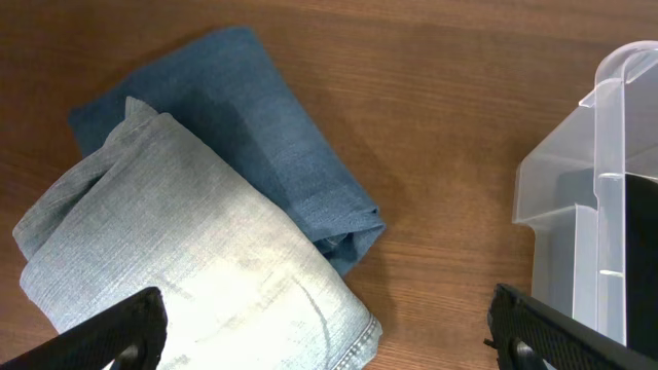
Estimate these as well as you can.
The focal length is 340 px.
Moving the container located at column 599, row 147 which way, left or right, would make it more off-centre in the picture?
Right.
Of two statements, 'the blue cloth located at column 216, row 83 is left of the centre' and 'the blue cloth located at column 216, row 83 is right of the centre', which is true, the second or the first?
The first.
